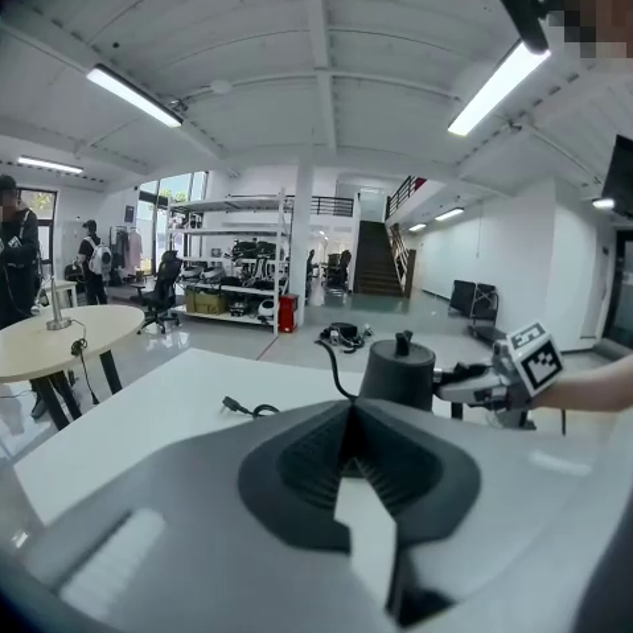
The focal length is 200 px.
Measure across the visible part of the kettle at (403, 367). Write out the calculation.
True size ≈ 9.2 cm
Edge pixels: (367, 359), (433, 374)
Apparent size = √((433 - 367)² + (374 - 359)²) = 68 px
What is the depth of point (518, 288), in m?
2.80
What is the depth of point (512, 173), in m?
2.30
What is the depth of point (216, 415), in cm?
33.3
